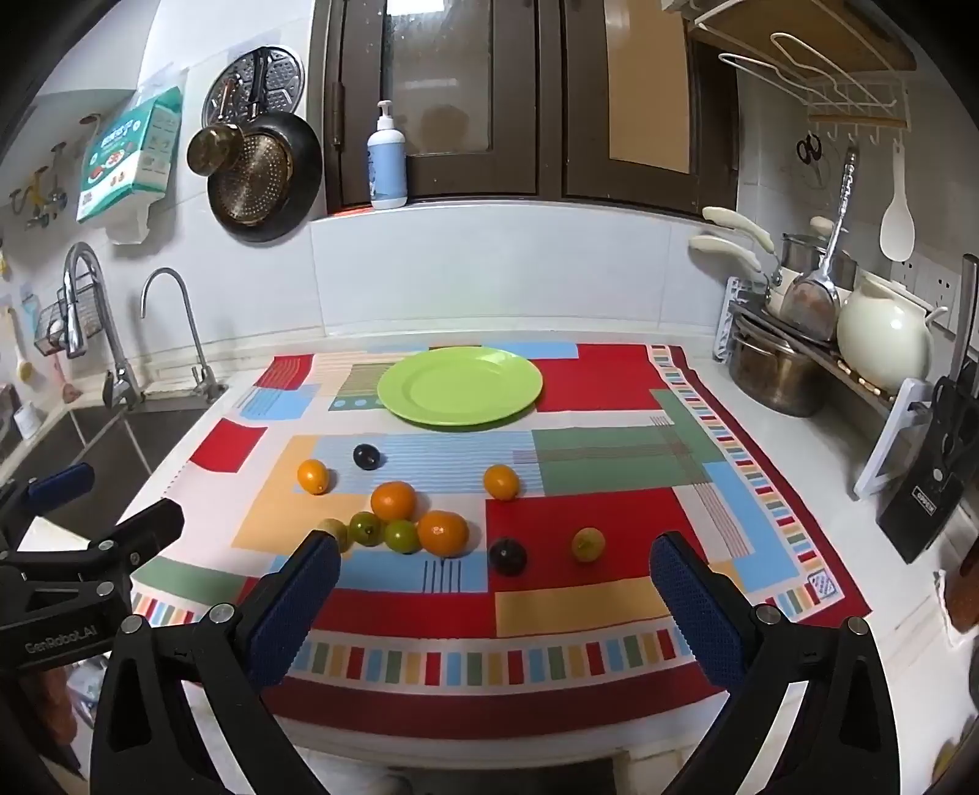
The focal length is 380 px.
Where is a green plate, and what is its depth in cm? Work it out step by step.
Position in the image: (443, 384)
Opposite edges: (377, 386), (541, 386)
Size in the image = 541 - 377 = 164 px
True size ~ 21.8 cm
Distance from the camera = focal length * true size / size in the image = 380 * 21.8 / 164 = 50.5 cm
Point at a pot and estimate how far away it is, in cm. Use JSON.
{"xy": [770, 371], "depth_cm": 46.0}
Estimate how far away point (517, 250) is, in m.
0.540
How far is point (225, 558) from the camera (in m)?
0.261
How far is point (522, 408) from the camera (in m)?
0.439
